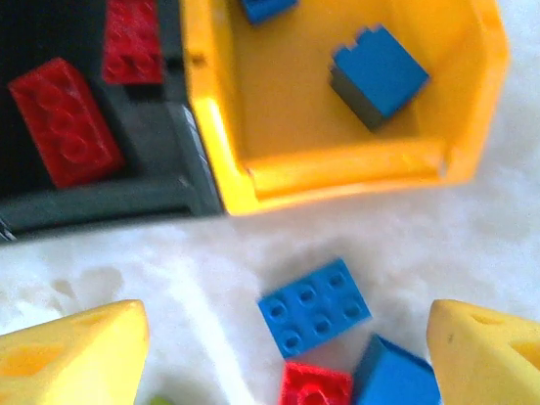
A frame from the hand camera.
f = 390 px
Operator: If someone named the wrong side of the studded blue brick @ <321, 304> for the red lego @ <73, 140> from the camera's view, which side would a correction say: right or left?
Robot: left
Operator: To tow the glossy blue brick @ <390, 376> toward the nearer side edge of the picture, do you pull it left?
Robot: no
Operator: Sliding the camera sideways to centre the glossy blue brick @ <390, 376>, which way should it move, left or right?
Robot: right
